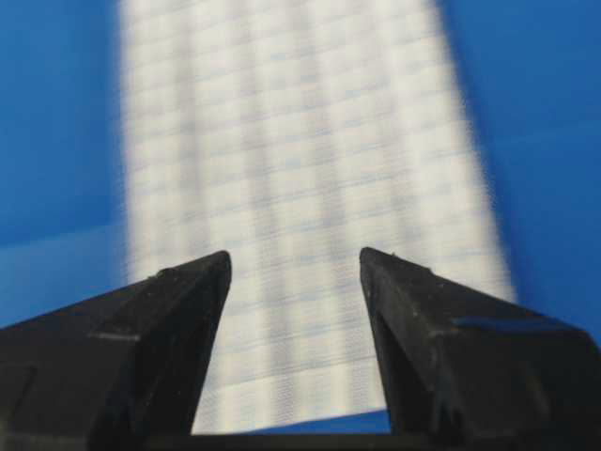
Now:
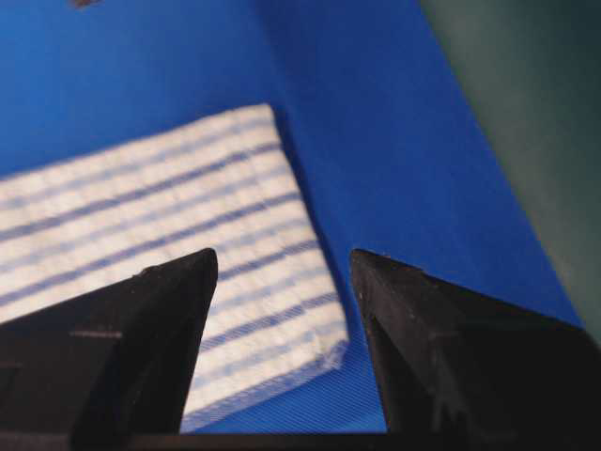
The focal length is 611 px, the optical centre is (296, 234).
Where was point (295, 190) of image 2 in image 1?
out of view
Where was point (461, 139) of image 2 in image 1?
out of view
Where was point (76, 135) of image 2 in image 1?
out of view
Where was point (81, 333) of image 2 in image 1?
on the gripper
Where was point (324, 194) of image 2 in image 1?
out of view
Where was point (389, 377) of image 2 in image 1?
on the gripper
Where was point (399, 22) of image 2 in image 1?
out of view
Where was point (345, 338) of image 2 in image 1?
out of view
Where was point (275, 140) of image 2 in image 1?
out of view
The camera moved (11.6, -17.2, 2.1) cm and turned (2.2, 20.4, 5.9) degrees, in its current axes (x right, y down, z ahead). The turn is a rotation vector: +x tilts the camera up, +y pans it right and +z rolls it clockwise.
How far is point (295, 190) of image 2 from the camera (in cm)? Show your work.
Same point in image 1: out of view, so can't triangulate
Depth ≈ 30.1 cm
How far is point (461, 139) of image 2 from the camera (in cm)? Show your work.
Same point in image 1: out of view, so can't triangulate
Depth ≈ 32.7 cm
